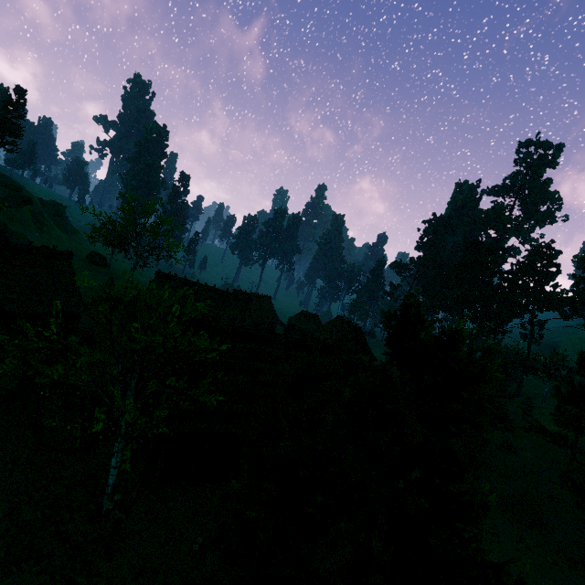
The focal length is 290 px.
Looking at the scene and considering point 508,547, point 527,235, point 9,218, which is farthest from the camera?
point 527,235

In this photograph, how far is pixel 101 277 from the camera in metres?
55.5

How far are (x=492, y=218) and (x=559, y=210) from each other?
676 inches

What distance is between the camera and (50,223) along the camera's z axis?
204ft

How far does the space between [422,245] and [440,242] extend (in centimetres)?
422

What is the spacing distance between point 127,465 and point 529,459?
44341 mm

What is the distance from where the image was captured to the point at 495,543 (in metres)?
18.5

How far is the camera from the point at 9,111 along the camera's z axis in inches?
2135

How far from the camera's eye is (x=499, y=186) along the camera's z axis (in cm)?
7562

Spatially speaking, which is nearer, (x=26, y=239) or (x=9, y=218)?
(x=26, y=239)

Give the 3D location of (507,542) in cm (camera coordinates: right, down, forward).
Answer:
(1395, 1620, 1895)

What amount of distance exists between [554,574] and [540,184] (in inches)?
3256

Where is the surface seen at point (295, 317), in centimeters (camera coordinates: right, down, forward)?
(70, 548, 6372)

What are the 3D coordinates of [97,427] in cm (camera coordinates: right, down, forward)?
(-534, 369, 801)

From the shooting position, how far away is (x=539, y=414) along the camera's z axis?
44.8m

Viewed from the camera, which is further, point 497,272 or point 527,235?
point 527,235

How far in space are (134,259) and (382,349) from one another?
61071mm

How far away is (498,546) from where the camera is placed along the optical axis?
60.2ft

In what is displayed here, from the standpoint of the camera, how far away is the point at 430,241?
73375mm

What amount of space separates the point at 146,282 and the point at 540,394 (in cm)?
8745

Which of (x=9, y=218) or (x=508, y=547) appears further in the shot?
(x=9, y=218)

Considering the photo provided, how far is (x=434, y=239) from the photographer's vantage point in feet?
235

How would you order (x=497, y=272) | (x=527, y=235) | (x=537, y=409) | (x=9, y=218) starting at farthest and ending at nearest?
(x=527, y=235)
(x=497, y=272)
(x=9, y=218)
(x=537, y=409)
